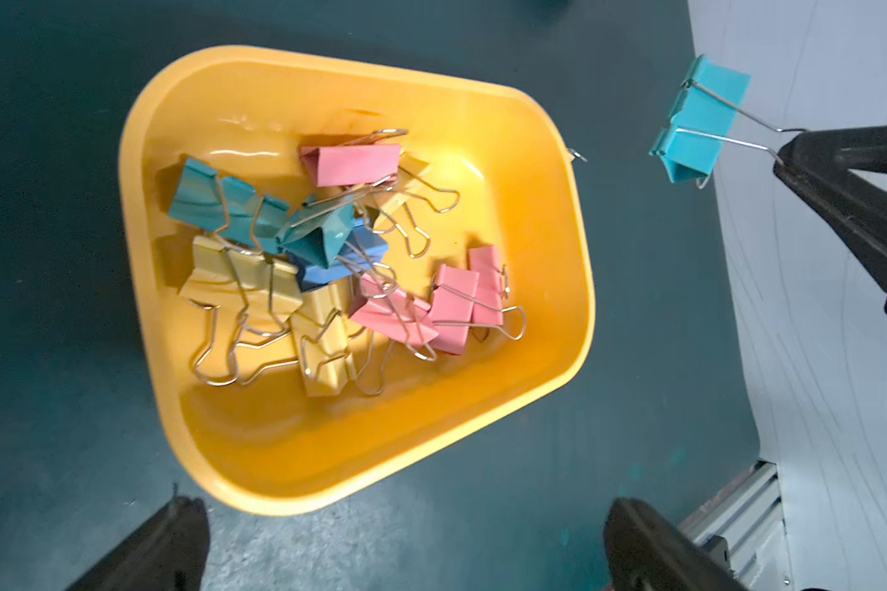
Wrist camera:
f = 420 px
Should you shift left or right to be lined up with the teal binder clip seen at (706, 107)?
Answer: Right.
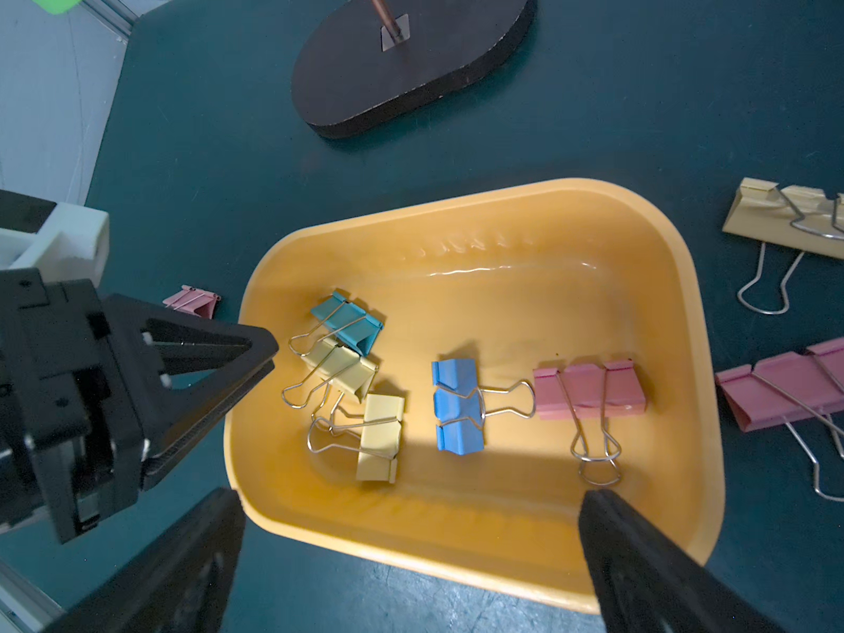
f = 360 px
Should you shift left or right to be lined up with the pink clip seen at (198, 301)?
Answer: Left.
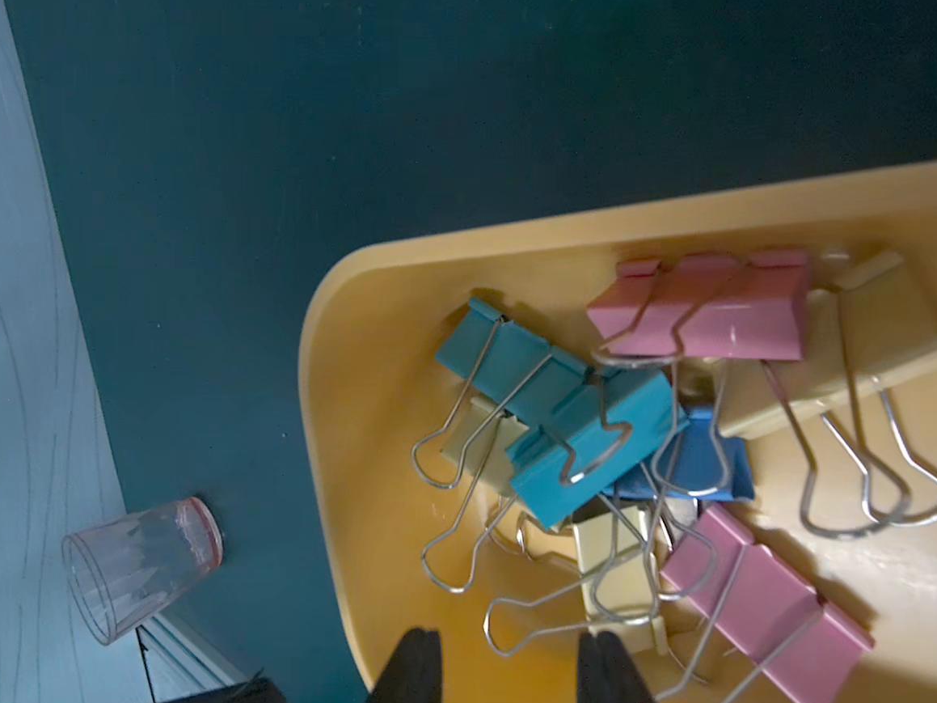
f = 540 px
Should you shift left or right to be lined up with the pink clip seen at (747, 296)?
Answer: Right.
